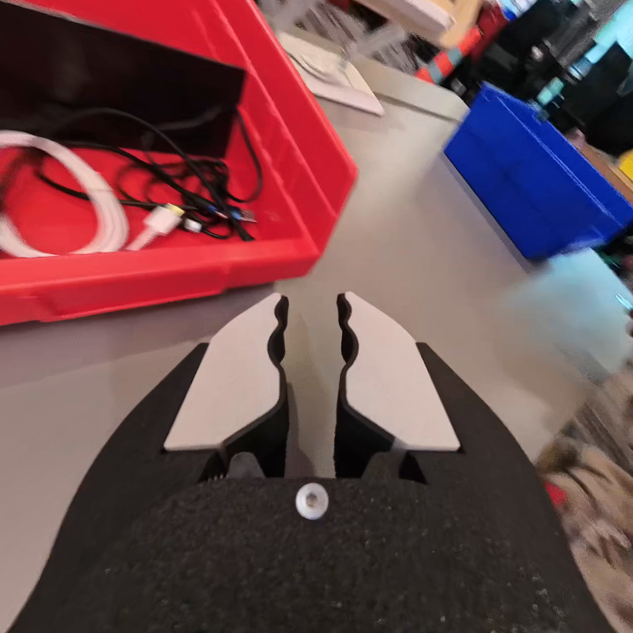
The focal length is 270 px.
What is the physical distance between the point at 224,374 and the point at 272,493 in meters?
0.040

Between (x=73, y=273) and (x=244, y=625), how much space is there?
5.09 inches

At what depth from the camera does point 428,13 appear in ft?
1.084

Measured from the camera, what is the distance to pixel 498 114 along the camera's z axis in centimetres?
41.3

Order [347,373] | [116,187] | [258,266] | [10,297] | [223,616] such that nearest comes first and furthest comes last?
[223,616] → [347,373] → [10,297] → [258,266] → [116,187]

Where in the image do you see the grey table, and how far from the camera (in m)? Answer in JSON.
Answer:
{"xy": [411, 222], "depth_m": 0.338}

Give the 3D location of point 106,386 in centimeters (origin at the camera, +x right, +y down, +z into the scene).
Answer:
(-11.0, 3.7, 13.9)

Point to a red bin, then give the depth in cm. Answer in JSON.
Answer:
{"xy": [291, 143], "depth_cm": 17.0}

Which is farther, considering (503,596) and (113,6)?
(113,6)

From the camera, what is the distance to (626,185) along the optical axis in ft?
4.036

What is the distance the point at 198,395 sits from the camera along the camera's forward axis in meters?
0.074

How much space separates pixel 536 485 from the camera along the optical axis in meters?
0.055

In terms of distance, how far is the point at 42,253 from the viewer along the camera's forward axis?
14.4 centimetres

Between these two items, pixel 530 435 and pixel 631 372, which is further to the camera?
pixel 631 372

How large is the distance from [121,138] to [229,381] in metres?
0.232

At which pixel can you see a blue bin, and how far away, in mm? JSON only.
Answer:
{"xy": [534, 178], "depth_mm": 395}

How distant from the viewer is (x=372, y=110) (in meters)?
0.448

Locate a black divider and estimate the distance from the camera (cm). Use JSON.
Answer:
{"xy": [120, 92], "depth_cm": 17.7}

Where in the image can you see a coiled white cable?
(103, 205)

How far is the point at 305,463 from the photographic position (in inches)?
6.32

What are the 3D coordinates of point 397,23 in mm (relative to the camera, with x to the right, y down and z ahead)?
(106, -383, 347)

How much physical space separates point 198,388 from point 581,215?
0.508 metres
